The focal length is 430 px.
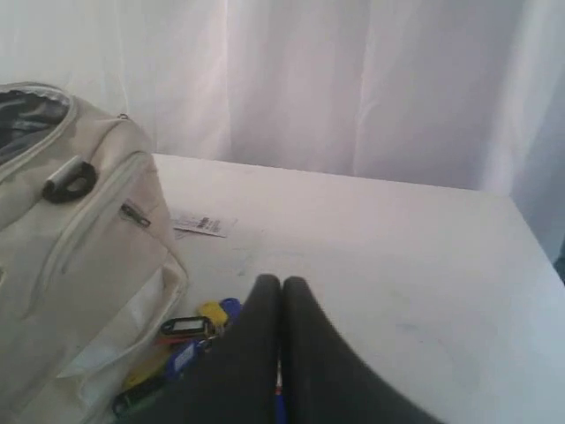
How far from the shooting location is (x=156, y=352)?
414 mm

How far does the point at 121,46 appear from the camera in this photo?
797 millimetres

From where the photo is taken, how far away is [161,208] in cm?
49.3

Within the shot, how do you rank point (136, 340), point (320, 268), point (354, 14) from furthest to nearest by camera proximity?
1. point (354, 14)
2. point (320, 268)
3. point (136, 340)

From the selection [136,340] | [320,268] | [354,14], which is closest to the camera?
[136,340]

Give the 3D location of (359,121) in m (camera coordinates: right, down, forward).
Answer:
(0.140, -0.126, 0.779)

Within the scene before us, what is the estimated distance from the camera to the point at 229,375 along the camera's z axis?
0.233 ft

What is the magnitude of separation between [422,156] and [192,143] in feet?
1.44

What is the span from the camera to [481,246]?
589 mm

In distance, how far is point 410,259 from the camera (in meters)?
0.56

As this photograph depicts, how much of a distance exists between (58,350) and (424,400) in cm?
30.0

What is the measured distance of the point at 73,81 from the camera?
0.85 meters

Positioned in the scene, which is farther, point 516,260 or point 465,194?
point 465,194

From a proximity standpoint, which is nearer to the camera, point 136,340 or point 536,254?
point 136,340

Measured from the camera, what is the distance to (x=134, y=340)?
40.1cm

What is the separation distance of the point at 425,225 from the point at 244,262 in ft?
0.89

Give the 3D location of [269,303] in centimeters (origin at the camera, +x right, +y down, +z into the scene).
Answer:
(-0.3, 2.5, 9.8)

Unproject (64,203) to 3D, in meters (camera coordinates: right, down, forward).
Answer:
(-0.166, 0.009, 0.335)

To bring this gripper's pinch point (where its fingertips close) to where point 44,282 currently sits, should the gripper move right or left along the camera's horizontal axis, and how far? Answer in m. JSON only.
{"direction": "left", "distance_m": 0.165}

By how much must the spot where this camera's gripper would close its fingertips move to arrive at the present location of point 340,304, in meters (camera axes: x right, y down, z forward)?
(0.065, 0.092, 0.358)

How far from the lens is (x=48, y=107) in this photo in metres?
0.47

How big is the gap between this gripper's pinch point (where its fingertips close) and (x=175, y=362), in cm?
30.3

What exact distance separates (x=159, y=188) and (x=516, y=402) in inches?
15.90

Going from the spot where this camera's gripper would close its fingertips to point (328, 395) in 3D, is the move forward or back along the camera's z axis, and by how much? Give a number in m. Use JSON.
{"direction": "back", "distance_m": 0.054}

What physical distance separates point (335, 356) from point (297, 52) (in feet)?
2.32

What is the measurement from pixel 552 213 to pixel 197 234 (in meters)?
0.64

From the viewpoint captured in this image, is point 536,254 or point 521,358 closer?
point 521,358
